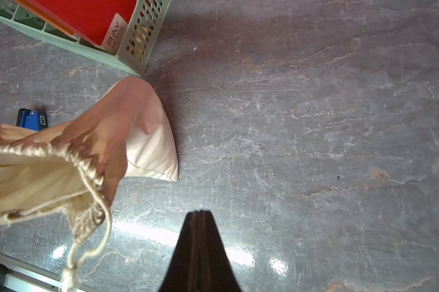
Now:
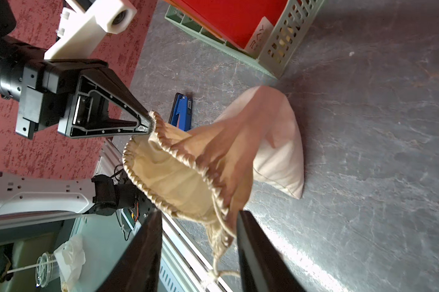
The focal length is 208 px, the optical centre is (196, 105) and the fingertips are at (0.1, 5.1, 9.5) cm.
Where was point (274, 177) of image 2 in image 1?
[152, 166]
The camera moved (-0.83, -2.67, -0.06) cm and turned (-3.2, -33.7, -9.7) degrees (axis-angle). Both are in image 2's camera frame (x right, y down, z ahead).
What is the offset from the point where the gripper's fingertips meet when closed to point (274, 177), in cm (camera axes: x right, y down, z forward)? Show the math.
Same point in image 1: (152, 166)
Lens distortion: small
With the camera's turn undone = (152, 166) rotated by (3.2, 33.7, 9.7) degrees = (269, 158)
Disparity in y = 158 − 177 = -19 px
Pixels from centre = 158 − 105 = 53 px
Depth = (focal length × move down − pixels from centre × move ahead) ÷ disparity = (208 × (-2.67) − 53 × (-0.06)) ÷ (-19) = (-555.36 − (-3.18)) ÷ (-19) = -552.18 ÷ (-19) = 29.1 cm
Right of the camera ≈ 10.9 cm
Down from the camera ≈ 9.4 cm
From the fingertips = (right, down, depth) − fingertips = (10.9, 9.4, 29.1) − (0.1, 5.1, 9.5) = (10.8, 4.3, 19.6) cm
Would closing now pinch that exact spot? no
